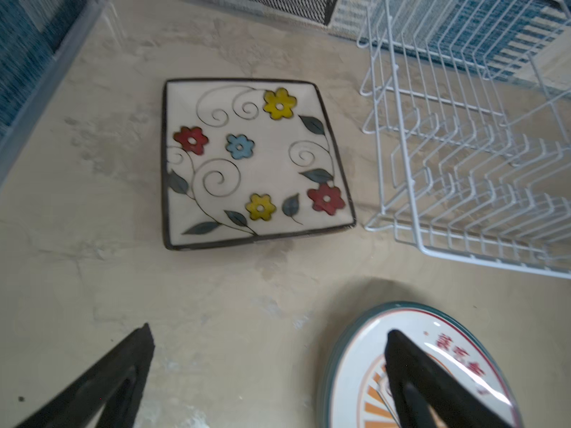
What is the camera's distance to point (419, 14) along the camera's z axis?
0.442 m

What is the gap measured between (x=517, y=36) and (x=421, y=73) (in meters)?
0.193

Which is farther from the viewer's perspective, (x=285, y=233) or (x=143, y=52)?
(x=143, y=52)

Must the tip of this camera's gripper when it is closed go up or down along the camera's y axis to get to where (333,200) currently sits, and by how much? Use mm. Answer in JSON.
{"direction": "up", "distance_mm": 63}

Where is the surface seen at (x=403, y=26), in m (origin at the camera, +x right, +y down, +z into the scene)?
(0.220, -0.330, 0.457)

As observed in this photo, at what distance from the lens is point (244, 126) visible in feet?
0.992

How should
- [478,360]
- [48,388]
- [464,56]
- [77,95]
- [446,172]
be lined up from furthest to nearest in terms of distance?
1. [464,56]
2. [446,172]
3. [77,95]
4. [478,360]
5. [48,388]

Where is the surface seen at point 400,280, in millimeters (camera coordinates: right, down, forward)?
(147, 80, 320)

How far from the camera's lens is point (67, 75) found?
306 mm

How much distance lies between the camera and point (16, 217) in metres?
0.241

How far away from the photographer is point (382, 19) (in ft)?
1.468

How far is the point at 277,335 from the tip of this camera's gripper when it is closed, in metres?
0.184

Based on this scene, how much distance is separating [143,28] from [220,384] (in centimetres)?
48.0

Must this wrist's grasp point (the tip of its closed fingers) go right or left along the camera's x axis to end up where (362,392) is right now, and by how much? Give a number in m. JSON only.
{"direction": "right", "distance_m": 0.084}

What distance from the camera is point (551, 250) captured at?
0.394 metres

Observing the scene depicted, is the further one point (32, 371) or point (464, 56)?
point (464, 56)

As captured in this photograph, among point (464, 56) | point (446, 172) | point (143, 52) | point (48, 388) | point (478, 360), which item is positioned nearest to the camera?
point (48, 388)

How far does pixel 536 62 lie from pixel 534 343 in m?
0.511

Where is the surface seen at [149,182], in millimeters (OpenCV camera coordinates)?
(-168, -36, 283)

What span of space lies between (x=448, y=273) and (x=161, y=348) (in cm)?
36.2

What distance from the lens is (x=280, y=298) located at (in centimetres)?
27.7

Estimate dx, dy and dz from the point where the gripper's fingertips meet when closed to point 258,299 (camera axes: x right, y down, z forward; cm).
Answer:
(-2.5, 4.2, 17.5)

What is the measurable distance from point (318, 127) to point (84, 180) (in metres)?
0.296

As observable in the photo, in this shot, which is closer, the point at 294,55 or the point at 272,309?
the point at 272,309

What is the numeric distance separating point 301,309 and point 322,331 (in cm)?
3.2

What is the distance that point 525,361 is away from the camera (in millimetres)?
325

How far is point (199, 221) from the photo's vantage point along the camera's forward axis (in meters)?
0.244
